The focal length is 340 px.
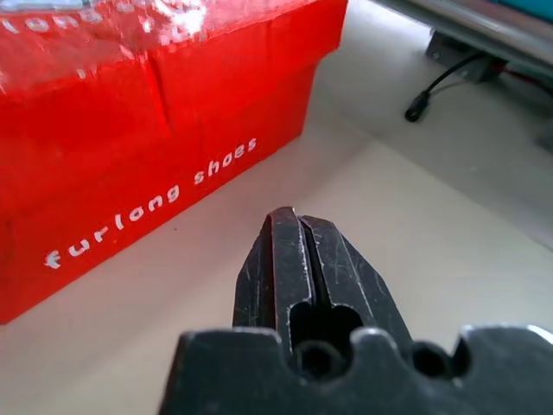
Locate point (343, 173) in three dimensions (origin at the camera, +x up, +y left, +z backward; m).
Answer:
(0.021, -0.043, -0.208)

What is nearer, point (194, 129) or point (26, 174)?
point (26, 174)

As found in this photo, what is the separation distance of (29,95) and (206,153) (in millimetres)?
87

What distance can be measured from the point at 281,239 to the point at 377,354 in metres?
0.032

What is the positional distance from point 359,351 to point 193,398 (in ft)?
0.089

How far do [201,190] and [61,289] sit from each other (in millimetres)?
78

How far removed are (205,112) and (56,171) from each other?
61 millimetres

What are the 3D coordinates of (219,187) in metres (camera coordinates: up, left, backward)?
(0.011, 0.029, -0.191)

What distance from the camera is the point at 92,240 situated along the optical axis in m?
0.143

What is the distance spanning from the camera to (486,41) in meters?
0.220

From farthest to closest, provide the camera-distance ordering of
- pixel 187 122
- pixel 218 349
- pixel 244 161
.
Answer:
1. pixel 244 161
2. pixel 187 122
3. pixel 218 349

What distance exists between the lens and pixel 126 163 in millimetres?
130

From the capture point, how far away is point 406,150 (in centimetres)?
22.9

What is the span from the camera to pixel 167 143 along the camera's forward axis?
0.458 ft

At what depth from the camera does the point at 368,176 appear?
207 millimetres

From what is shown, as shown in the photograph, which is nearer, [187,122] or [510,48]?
[187,122]

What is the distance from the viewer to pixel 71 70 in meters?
0.089

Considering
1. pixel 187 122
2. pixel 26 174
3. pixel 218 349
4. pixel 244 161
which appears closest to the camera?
pixel 218 349

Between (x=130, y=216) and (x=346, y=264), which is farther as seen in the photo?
(x=130, y=216)

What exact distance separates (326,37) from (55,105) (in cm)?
13.2

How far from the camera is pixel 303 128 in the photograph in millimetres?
231

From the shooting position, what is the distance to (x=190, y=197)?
0.177m

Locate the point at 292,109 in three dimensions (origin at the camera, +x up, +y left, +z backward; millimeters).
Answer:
(58, -12, -201)
